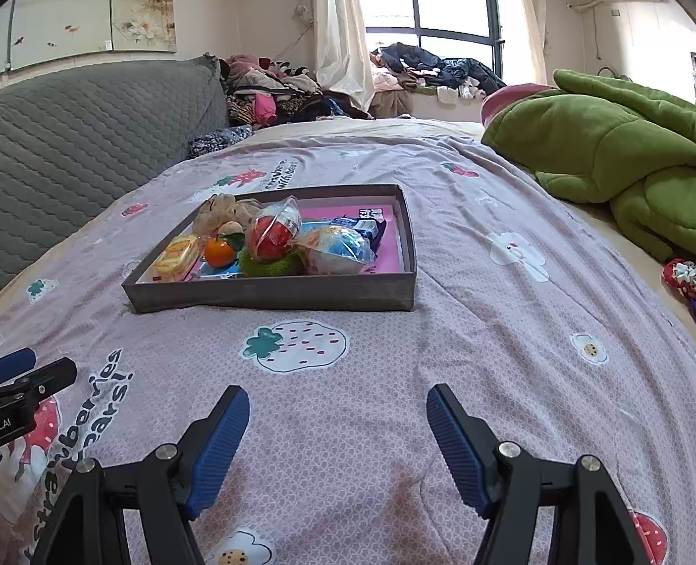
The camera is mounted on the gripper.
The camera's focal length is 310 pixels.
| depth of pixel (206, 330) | 23.3 cm |
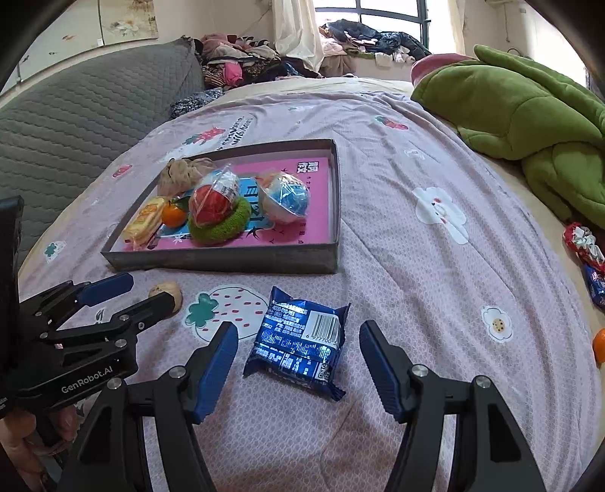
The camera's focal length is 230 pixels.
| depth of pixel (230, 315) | 18.0 cm |
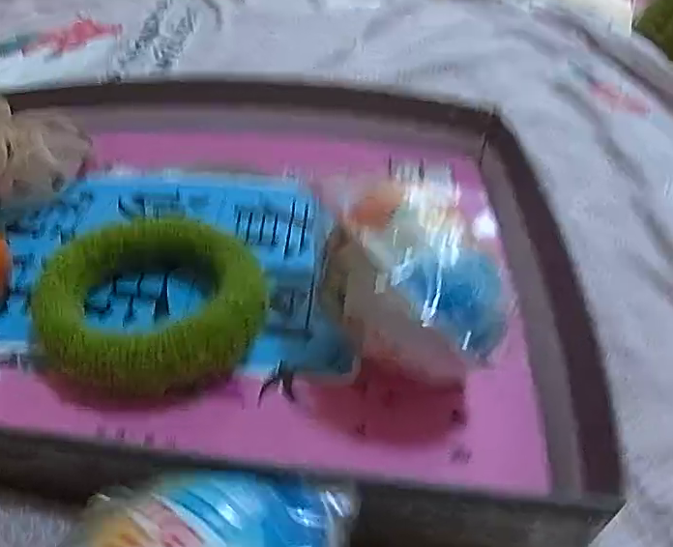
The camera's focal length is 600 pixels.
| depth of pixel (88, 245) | 19.2 cm |
